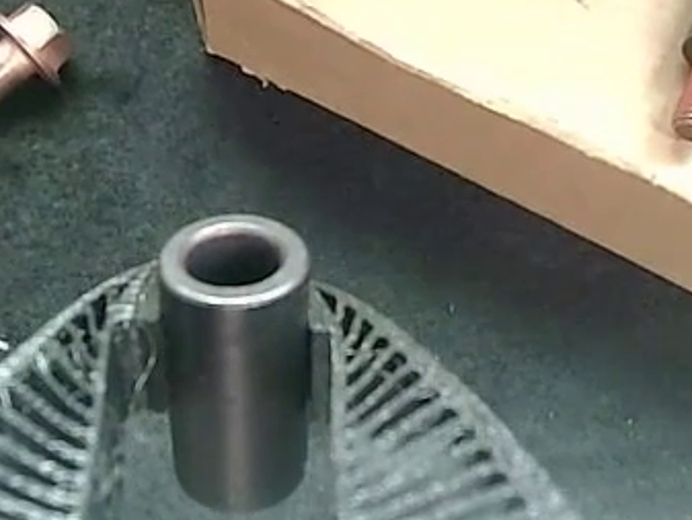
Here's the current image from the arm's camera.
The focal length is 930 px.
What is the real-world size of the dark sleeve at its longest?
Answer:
4.0 centimeters
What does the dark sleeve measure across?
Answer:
1.9 centimeters
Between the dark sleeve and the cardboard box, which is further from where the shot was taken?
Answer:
the cardboard box
